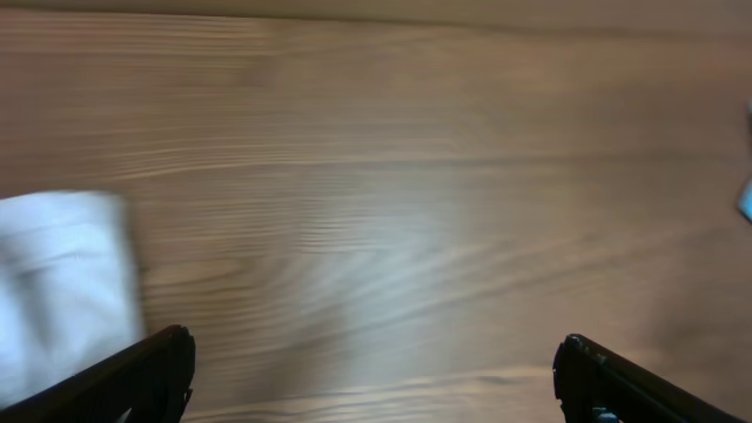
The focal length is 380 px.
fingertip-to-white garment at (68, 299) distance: 272 mm
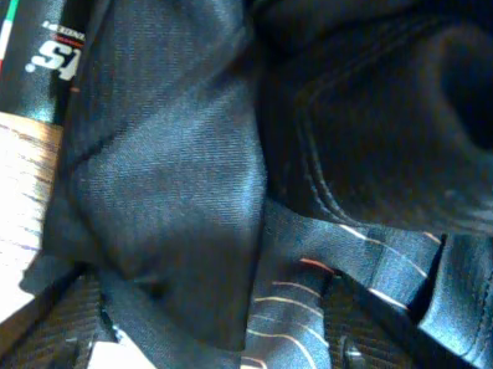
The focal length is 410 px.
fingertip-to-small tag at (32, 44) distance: 67 mm
